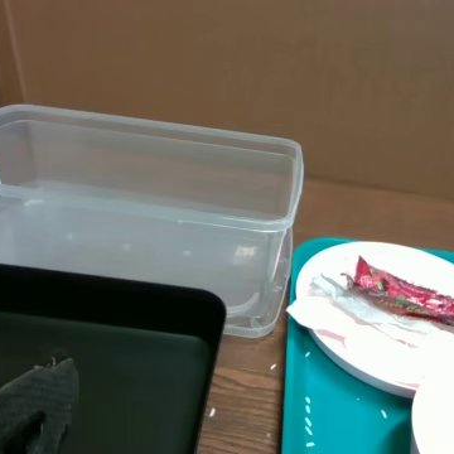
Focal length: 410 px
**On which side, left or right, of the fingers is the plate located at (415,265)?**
right

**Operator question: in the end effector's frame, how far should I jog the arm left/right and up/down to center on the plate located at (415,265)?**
right by 0.142 m, down by 0.143 m

